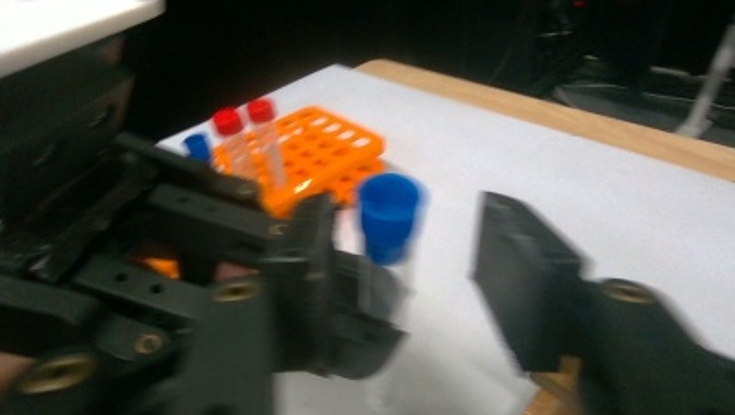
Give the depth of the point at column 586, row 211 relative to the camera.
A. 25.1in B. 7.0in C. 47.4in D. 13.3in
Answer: D
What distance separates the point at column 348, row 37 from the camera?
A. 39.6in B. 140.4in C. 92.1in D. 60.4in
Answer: D
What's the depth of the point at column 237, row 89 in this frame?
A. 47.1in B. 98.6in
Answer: A
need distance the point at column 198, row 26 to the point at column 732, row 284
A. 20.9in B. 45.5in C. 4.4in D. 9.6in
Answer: B
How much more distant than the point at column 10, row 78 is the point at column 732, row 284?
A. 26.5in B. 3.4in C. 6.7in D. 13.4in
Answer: C
